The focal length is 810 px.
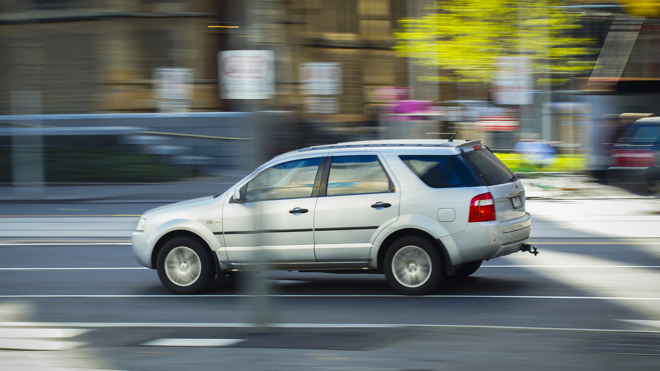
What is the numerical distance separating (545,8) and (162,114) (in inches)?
488

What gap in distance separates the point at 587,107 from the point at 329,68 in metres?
7.64

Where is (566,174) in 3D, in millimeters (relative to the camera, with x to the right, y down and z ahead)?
(5310, -242, 18187)

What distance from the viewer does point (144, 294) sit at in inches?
343

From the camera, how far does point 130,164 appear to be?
23.1 m

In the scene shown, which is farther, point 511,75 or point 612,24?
point 612,24

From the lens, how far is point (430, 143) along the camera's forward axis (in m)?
8.30

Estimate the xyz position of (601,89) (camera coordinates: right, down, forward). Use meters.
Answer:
(9.09, -3.19, 27.14)

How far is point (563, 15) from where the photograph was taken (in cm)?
2290

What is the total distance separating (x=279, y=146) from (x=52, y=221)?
37.3ft

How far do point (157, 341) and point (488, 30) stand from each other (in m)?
19.2

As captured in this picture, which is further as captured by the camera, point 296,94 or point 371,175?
point 296,94

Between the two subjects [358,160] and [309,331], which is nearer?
[309,331]

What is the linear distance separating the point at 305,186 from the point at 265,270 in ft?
6.87

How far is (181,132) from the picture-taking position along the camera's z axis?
26.0 metres

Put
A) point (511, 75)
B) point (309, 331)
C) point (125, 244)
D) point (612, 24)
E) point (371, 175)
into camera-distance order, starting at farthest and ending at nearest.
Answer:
point (612, 24) > point (511, 75) > point (125, 244) > point (371, 175) > point (309, 331)

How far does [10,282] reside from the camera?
9654 millimetres

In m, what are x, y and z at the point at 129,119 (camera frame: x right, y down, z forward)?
(-6.57, -2.16, 26.38)

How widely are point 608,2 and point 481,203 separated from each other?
2167 centimetres

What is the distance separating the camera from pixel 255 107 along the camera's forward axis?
20.2 ft

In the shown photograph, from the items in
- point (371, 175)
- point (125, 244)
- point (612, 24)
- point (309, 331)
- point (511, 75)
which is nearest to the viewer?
point (309, 331)

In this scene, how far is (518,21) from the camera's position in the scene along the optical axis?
22775mm

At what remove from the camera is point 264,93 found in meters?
6.32
